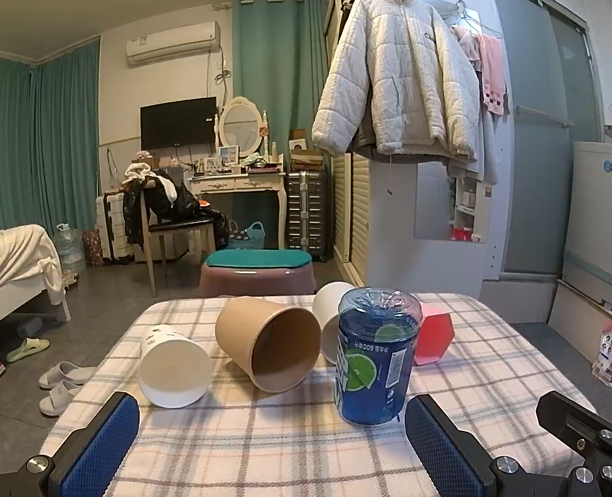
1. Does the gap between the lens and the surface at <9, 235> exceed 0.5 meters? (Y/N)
Y
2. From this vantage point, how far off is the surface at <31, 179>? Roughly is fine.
roughly 2.6 meters
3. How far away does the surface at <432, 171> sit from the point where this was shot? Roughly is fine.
roughly 1.5 meters
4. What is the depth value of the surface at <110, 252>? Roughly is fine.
roughly 2.6 meters
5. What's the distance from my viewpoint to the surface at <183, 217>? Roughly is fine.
roughly 1.9 meters
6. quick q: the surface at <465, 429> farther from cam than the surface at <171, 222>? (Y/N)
N
